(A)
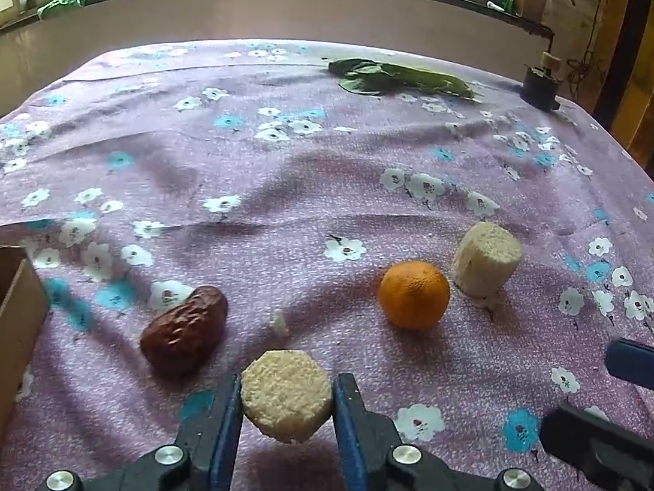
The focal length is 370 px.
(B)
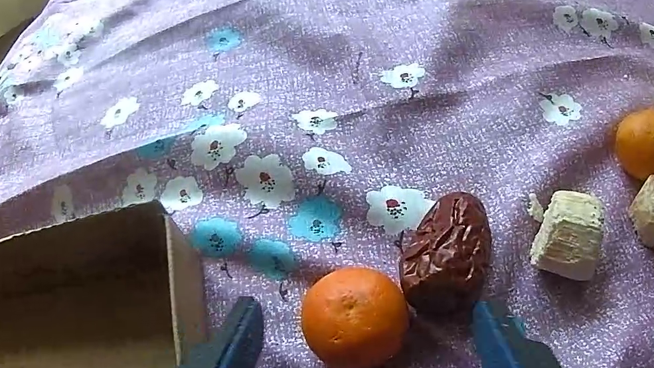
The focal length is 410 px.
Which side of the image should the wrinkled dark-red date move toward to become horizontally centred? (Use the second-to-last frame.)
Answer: right
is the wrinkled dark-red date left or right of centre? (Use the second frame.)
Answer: right
